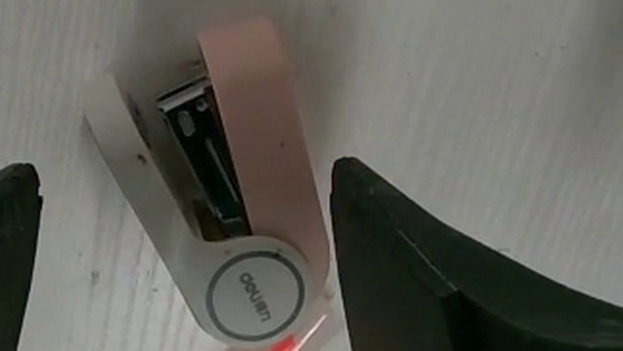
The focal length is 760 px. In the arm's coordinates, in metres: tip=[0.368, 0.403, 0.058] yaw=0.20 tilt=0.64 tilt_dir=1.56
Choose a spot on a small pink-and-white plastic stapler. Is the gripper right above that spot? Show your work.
Small pink-and-white plastic stapler: at (230, 187)
Spot straight below the gripper: (180, 168)
Offset right in the picture ≈ 0.010 m
Offset up in the picture ≈ -0.004 m
Picture right, in the arm's axes = (cos(yaw), sin(yaw)) = (cos(0.20), sin(0.20)) = (0.980, 0.199)
Picture up, in the arm's axes = (-sin(yaw), cos(yaw)) = (-0.199, 0.980)
Move = offset right × picture right + offset up × picture up = 0.010 × (0.980, 0.199) + (-0.004) × (-0.199, 0.980) = (0.011, -0.002) m
Target = tip + move = (0.368, 0.403) + (0.011, -0.002) = (0.379, 0.401) m
Distance to move = √(0.011² + (-0.002)²) = 0.011 m
Lined up (within 0.02 m)? 0.011 < 0.02, so yes
